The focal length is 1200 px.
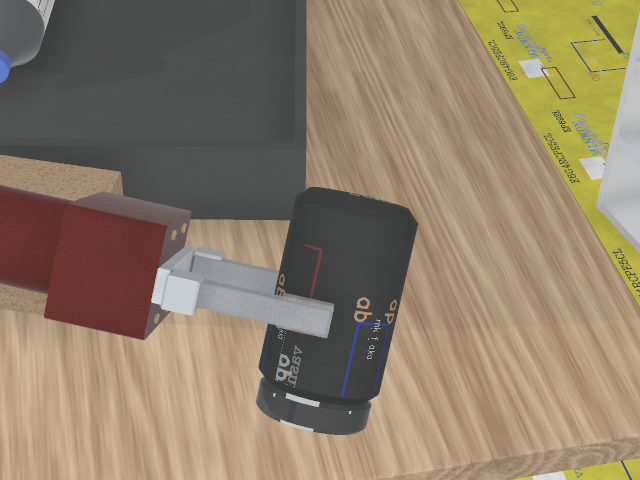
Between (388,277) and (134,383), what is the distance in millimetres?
345

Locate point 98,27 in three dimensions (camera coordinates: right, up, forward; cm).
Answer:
(-22.5, 21.6, 122.0)

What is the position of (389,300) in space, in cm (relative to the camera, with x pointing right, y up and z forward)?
(3.4, -2.9, 58.0)

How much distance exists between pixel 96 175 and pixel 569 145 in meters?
1.593

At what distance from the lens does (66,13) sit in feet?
4.065

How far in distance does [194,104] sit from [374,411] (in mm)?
400

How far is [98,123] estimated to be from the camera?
1096mm

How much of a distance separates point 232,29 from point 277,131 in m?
0.181

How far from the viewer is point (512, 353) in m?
0.895

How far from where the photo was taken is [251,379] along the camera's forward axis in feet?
2.855

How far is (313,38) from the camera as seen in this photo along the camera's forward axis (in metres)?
1.219

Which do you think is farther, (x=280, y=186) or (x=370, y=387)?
(x=280, y=186)

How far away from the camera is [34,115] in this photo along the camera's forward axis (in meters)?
1.103

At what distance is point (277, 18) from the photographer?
1.241 m

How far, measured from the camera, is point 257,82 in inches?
45.35

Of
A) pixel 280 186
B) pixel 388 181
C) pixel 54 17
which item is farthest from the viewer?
pixel 54 17

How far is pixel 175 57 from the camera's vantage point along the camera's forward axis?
118.1 cm

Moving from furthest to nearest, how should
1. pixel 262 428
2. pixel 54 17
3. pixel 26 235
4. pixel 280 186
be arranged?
pixel 54 17 > pixel 280 186 > pixel 262 428 > pixel 26 235

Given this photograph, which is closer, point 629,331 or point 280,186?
point 629,331

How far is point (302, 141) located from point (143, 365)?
0.730ft

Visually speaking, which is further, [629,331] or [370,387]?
[629,331]

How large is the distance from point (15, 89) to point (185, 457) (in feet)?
1.553

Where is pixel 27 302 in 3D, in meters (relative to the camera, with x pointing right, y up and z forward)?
(-0.221, -0.047, 0.907)
